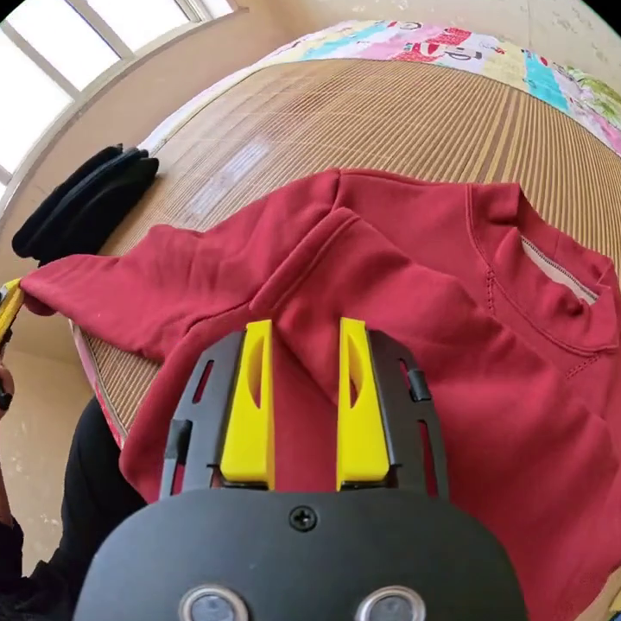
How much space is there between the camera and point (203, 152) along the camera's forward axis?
0.327m

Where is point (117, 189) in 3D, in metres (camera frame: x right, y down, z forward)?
(-0.308, -0.204, 0.291)

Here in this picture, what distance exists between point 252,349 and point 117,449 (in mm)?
291

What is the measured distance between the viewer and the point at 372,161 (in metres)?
0.211

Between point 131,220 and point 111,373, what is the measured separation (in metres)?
0.256

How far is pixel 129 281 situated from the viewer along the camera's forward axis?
21.4 cm

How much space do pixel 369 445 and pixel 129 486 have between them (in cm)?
33.4

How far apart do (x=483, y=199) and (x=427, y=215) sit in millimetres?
49

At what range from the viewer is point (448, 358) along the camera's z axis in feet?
0.389

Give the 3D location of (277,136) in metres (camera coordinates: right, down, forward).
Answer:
(-0.042, -0.230, 0.276)

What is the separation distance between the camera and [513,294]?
12.5 centimetres

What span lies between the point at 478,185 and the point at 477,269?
0.245 feet

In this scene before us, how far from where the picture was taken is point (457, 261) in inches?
5.65

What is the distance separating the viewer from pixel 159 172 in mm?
359

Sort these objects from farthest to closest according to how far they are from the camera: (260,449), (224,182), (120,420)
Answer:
(224,182) → (120,420) → (260,449)

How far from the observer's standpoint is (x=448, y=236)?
0.493ft

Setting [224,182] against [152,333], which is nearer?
[152,333]

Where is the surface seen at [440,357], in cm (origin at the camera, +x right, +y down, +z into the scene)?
(7.1, 2.4, 12.0)

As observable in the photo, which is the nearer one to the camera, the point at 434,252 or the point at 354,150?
the point at 434,252

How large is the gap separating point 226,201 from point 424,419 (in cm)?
27.1

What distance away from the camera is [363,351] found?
0.096 m

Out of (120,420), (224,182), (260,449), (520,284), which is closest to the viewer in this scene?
(260,449)

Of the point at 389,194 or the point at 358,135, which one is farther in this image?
the point at 358,135
